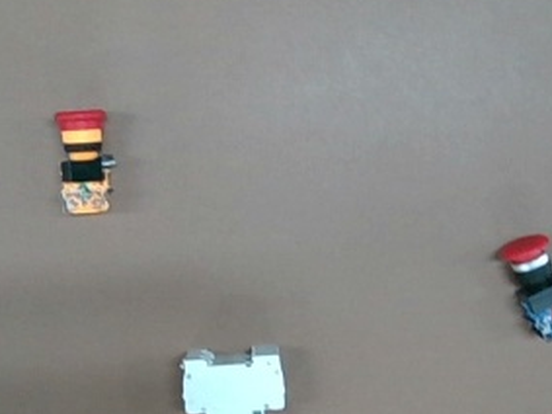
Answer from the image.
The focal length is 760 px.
camera depth of the spot at pixel [174, 256] ... 596mm
distance camera to the spot at pixel [219, 403] ... 570mm
estimated depth of the spot at pixel [129, 26] ... 584mm
measured depth of the spot at pixel [418, 354] ... 607mm
the spot at pixel [307, 229] depth from viewpoint ... 598mm
